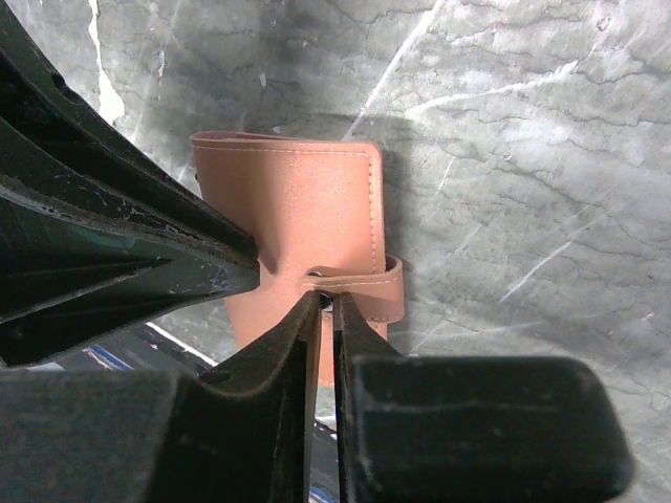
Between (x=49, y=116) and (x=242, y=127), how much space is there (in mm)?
65

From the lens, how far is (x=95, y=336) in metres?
0.13

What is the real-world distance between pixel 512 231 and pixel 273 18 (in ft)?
0.34

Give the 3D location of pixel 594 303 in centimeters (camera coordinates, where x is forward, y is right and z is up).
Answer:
(12.9, 7.9, -1.7)

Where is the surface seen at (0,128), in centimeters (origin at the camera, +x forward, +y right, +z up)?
(8.7, -7.3, 2.6)

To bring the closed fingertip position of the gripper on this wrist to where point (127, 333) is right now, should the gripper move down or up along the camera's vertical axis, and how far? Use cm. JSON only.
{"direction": "down", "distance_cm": 4.0}

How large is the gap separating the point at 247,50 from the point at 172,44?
0.116 feet

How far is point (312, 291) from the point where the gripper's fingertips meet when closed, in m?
0.008

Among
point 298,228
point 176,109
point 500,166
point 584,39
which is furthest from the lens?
point 176,109

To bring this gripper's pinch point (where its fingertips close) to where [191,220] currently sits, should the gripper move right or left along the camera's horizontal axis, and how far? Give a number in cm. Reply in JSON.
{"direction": "left", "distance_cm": 4.9}

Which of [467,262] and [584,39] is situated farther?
[467,262]

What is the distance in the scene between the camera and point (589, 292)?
0.421 feet

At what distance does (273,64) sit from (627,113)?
0.11 metres

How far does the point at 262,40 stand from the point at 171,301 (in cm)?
9.4

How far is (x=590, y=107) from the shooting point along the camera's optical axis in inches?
4.20

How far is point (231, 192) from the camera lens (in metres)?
0.15

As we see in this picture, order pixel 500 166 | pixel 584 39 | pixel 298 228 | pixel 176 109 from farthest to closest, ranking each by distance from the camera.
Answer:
pixel 176 109 > pixel 298 228 > pixel 500 166 > pixel 584 39

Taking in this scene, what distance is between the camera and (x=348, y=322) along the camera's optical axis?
10.9 cm

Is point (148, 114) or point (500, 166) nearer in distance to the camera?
point (500, 166)

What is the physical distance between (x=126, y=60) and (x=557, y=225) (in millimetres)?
176

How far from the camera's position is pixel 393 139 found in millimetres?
134

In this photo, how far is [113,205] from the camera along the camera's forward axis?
10.7 cm

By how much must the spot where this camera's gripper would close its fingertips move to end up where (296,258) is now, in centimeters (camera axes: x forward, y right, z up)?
(0.2, -1.4, 1.3)

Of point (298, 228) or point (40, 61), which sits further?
point (298, 228)

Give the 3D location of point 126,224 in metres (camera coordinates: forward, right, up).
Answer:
(0.108, -0.057, 0.006)

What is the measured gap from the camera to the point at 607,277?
0.12m

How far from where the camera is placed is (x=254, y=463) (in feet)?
0.18
